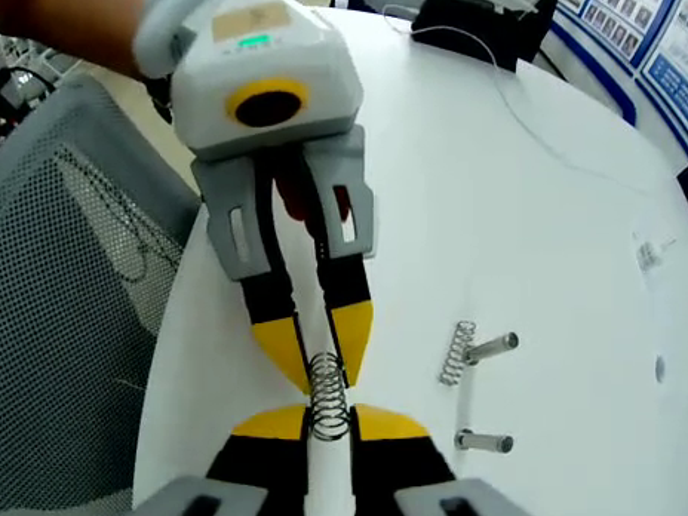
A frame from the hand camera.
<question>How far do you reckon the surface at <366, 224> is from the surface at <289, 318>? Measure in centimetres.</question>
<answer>5.7</answer>
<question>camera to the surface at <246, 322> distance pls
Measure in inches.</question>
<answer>8.7</answer>
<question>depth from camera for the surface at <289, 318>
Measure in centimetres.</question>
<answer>14.4</answer>
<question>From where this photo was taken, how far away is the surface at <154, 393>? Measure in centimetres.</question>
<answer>18.6</answer>
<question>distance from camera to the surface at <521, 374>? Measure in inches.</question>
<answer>9.0</answer>
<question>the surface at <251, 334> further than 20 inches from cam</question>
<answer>No.</answer>
